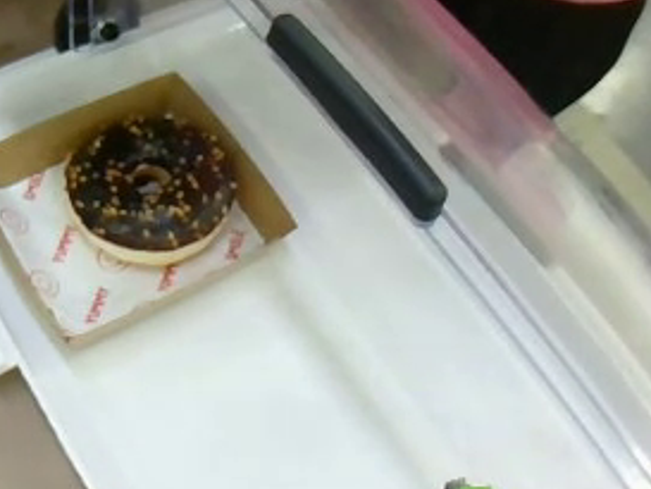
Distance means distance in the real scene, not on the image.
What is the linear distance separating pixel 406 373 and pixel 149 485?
0.496 feet

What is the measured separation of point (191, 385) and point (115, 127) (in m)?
0.157

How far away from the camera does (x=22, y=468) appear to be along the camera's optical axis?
40.0cm

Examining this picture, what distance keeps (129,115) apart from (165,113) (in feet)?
0.079

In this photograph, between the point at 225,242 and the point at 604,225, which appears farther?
the point at 225,242

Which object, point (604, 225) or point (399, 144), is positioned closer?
point (399, 144)

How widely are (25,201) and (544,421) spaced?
0.319 metres

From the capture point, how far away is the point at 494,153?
1.057 ft

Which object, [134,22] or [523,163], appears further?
[134,22]

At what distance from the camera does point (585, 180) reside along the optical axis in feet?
1.120

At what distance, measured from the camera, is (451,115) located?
325 mm

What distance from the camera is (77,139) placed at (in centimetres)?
48.4

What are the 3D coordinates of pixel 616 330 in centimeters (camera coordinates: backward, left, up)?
(-28.9, -10.2, -2.9)

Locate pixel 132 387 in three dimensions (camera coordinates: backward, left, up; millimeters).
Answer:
(-431, 98, -73)

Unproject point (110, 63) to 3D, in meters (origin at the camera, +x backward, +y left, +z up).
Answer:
(-0.517, 0.131, 0.113)

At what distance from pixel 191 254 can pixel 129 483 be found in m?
0.127

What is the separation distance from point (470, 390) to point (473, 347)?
0.026 meters

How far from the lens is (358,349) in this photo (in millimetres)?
468

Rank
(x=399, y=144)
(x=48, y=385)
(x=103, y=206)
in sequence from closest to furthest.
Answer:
(x=399, y=144) < (x=48, y=385) < (x=103, y=206)

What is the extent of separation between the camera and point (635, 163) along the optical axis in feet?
6.191

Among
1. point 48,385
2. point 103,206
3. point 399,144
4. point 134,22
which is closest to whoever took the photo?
point 399,144

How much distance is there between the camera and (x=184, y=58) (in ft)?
1.802

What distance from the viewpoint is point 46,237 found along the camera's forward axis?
460mm
